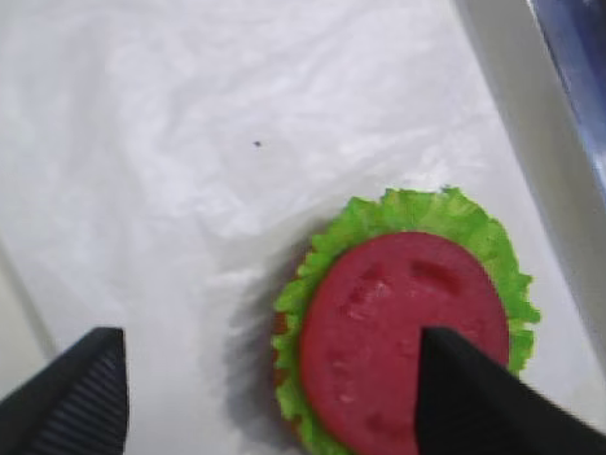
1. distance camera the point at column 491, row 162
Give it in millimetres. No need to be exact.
The point at column 491, row 162 sits about 278 mm away.
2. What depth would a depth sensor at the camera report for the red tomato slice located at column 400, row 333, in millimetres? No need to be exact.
Roughly 230 mm.
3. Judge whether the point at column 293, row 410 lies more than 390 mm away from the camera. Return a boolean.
False
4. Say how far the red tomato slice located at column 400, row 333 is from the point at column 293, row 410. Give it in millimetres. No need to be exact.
Approximately 47 mm.
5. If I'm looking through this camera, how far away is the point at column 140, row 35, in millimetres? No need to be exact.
Somewhere near 221 mm.
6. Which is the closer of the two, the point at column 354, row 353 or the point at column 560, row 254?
The point at column 354, row 353, it seems.
